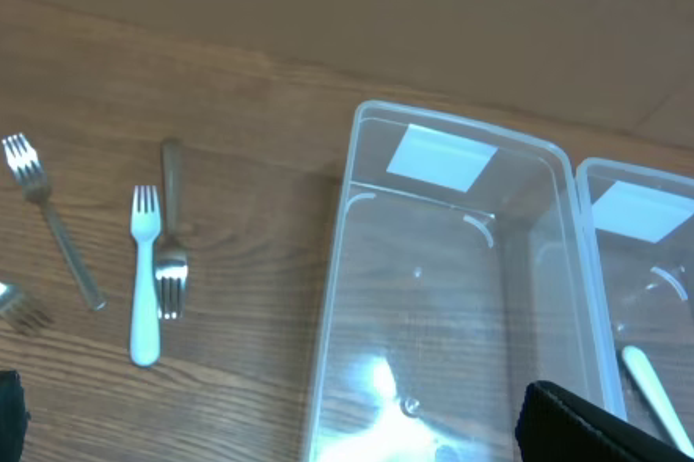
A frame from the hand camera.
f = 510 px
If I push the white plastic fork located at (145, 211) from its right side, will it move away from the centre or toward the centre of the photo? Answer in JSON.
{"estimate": "away from the centre"}
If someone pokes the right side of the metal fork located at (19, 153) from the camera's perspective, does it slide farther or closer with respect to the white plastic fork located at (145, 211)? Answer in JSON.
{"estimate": "farther"}
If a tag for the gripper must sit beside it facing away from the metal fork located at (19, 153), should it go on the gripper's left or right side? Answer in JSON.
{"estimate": "right"}
